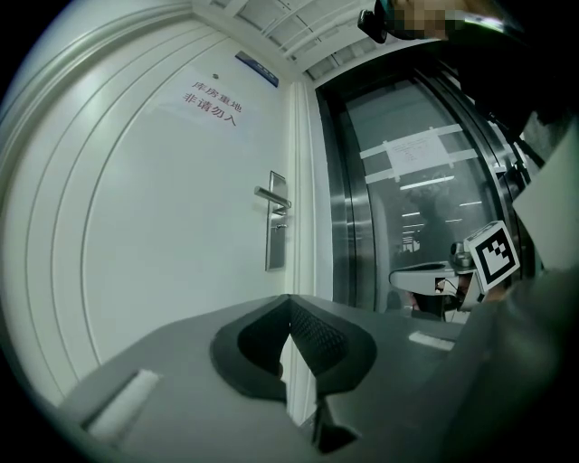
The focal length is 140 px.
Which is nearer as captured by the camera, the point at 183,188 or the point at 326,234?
the point at 183,188

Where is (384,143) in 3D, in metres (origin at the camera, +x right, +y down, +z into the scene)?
(0.550, -0.501, 0.605)

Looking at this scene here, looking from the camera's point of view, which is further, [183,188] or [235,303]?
[235,303]

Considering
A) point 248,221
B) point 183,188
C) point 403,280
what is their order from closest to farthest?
point 403,280 < point 183,188 < point 248,221

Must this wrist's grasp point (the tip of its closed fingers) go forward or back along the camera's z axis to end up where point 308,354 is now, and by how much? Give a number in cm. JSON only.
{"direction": "back", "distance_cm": 3.2}

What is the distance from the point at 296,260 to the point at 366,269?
42.9 cm

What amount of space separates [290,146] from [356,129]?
0.585m

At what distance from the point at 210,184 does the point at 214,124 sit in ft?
0.600

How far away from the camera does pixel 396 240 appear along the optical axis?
1.789 feet

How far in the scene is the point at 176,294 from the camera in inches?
8.40

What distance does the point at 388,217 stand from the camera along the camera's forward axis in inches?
22.95

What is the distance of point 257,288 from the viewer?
1.172ft

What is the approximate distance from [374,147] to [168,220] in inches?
38.36

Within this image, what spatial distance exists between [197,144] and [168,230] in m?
0.214

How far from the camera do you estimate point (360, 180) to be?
2.272 feet

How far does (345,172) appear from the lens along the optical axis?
735 millimetres

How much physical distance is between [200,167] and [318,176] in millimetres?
506

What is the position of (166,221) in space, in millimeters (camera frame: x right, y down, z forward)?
(-241, -18, 214)

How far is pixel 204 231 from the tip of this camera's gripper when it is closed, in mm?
257

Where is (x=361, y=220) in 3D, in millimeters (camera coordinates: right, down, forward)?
(391, -55, 674)

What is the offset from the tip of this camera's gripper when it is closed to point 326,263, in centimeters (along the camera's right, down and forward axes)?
(16.0, 9.4, 47.0)

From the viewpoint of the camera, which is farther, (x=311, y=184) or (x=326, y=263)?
(x=326, y=263)

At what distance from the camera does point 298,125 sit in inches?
21.42

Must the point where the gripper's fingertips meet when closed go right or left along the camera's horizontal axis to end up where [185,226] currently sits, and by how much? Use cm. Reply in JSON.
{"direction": "left", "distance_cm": 22.2}

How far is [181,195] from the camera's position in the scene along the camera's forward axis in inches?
9.38

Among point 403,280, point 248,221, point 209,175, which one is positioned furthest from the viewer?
point 248,221

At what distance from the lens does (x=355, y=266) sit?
2.160 ft
